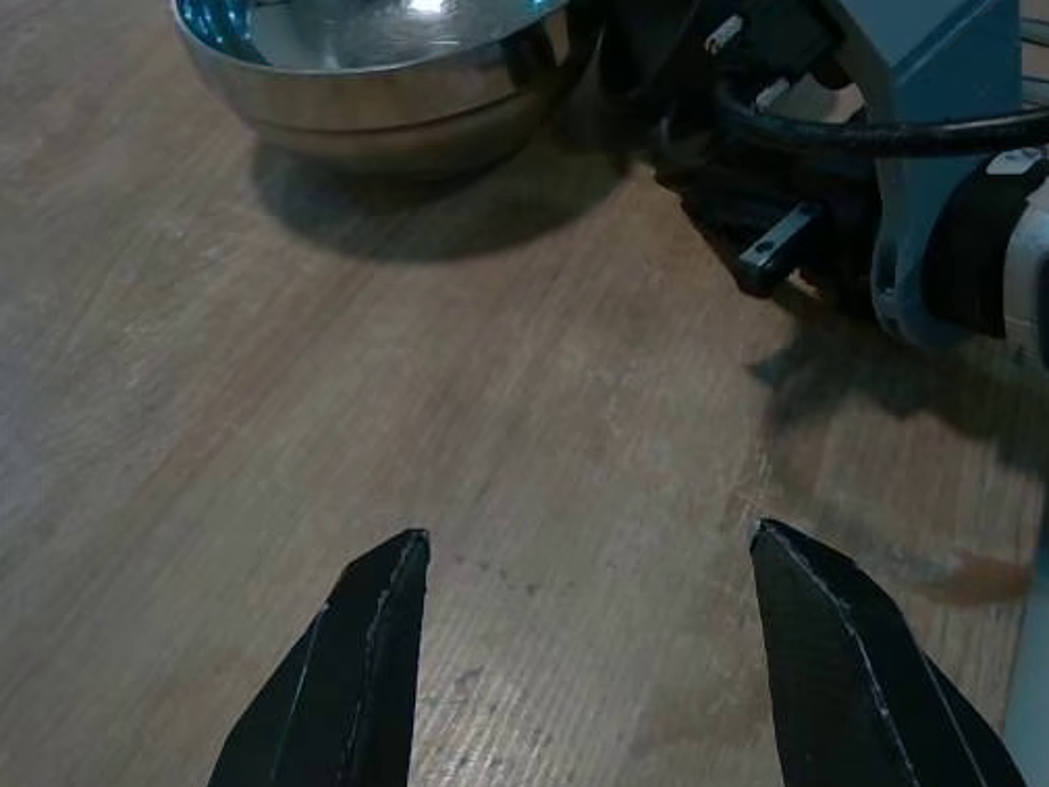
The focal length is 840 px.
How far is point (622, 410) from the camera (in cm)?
27.0
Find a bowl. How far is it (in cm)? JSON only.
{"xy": [387, 44], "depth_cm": 35.8}
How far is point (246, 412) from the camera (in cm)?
27.9
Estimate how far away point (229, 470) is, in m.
0.267
